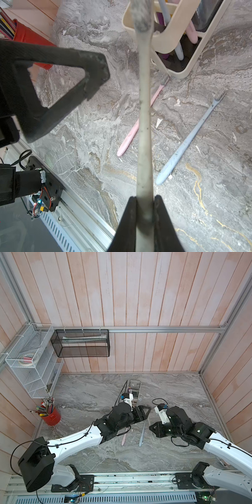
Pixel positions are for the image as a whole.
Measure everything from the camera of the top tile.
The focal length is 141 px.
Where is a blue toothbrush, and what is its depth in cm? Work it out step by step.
Location: (189, 139)
Edges: (156, 184), (222, 96)
Apparent span = √((222 - 156)² + (184 - 96)²) = 110 px
Physical span ≈ 17.9 cm
Depth = focal length · physical span / apparent span = 141 · 17.9 / 110 = 22.9 cm
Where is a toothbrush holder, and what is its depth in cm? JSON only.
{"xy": [177, 73], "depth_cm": 25.1}
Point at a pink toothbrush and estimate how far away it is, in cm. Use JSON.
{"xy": [134, 130], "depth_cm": 29.3}
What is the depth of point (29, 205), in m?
0.45
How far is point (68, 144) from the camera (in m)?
0.40
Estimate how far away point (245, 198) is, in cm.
19.6
